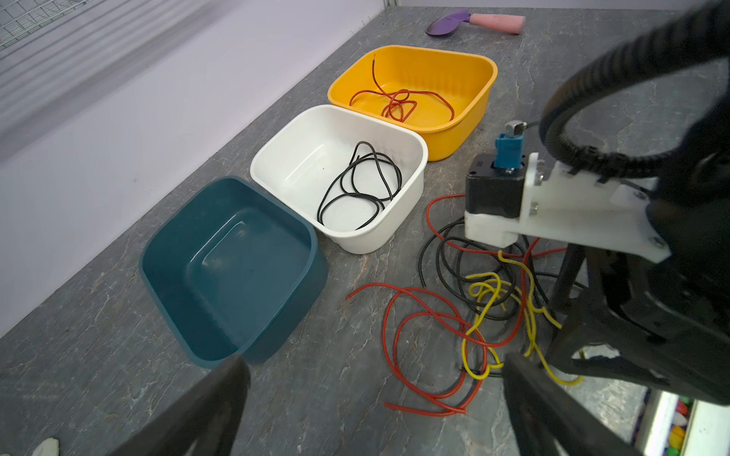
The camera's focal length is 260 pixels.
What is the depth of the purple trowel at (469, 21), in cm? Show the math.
Actual size ~ 19.0 cm
Edges: (431, 23), (525, 20)
Size in the image = sqrt((525 - 431)**2 + (23 - 20)**2) = 94 px
Distance from the camera = focal length * actual size / size in the image = 260 * 19.0 / 94 = 52.6 cm
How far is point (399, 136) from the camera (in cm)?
33.8
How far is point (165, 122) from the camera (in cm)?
50.4
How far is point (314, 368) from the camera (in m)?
0.270
